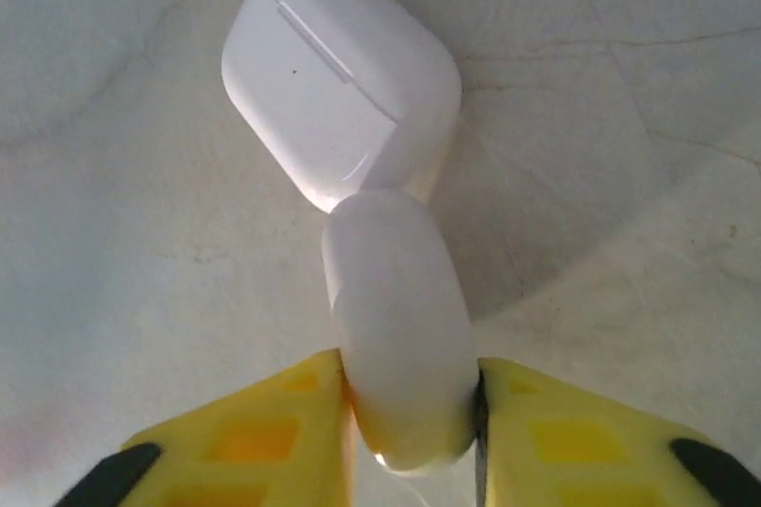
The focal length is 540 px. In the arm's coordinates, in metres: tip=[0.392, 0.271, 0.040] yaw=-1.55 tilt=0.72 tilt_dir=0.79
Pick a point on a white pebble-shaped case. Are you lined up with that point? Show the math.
White pebble-shaped case: pixel (333, 99)
Where the gripper would land if it went straight down: (414, 385)
Error right in the image ≈ -0.020 m
Error up in the image ≈ 0.052 m
Image right, in the arm's axes = (cos(yaw), sin(yaw)) = (cos(-1.55), sin(-1.55)) = (0.021, -1.000)
Image up, in the arm's axes = (-sin(yaw), cos(yaw)) = (1.000, 0.021)
Move = error right × image right + error up × image up = -0.020 × (0.021, -1.000) + 0.052 × (1.000, 0.021) = (0.052, 0.021) m
New position = tip + move = (0.392, 0.271) + (0.052, 0.021) = (0.444, 0.292) m
Length of the move = √(0.052² + 0.021²) = 0.056 m
Lined up (within 0.02 m)? 0.056 ≥ 0.02, so no
